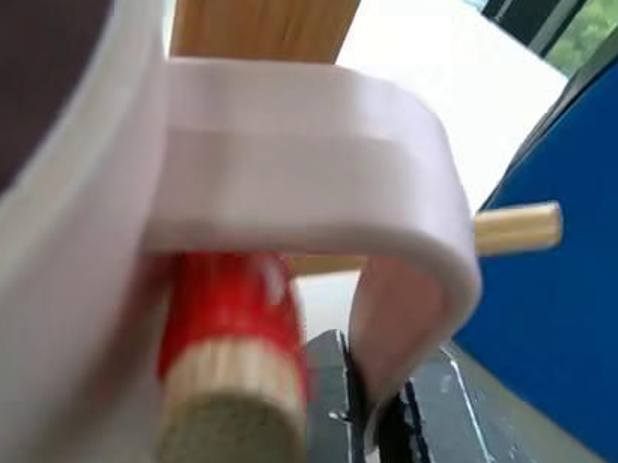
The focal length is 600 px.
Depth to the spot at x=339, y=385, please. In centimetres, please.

Approximately 7.0 centimetres.

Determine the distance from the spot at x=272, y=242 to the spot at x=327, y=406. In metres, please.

Approximately 0.024 metres.

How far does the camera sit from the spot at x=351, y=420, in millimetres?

Approximately 66 millimetres.

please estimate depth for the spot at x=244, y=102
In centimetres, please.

Approximately 6.2 centimetres.

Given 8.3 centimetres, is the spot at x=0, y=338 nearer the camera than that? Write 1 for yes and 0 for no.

1

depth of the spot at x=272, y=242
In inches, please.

Approximately 2.1 inches.

